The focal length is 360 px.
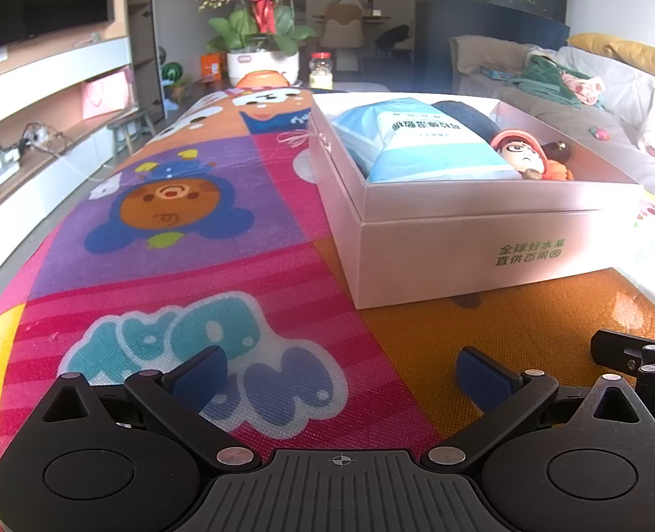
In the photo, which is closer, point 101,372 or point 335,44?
point 101,372

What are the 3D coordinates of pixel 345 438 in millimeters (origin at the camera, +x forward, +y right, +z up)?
(127, 7, -66)

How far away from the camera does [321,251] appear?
8.78 inches

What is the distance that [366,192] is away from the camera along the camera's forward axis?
5.74 inches

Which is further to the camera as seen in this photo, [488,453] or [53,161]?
[53,161]

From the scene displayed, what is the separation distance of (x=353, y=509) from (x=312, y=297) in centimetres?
14.5

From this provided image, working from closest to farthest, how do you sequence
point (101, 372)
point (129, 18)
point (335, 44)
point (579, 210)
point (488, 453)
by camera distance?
point (488, 453) < point (101, 372) < point (579, 210) < point (129, 18) < point (335, 44)

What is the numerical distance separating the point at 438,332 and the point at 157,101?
2.899 m

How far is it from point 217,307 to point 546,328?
0.178 meters

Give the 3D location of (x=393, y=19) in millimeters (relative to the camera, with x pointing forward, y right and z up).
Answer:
(3322, 728, 2787)

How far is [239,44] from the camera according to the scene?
102.8cm

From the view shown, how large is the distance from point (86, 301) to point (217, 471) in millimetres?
173

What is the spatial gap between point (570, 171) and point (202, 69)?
13.944 ft

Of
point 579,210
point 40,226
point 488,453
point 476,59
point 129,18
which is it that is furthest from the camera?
point 129,18

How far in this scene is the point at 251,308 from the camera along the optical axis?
0.184 metres

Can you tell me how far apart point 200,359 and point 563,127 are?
120.7 centimetres

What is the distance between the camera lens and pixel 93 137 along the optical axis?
161.6 centimetres

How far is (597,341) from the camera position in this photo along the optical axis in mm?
143

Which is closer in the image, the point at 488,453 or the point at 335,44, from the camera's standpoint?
the point at 488,453

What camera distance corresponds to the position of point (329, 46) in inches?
128.58

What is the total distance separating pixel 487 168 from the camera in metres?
0.185

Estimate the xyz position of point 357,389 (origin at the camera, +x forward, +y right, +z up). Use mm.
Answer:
(146, 13, -52)

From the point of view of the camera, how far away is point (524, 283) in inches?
7.66
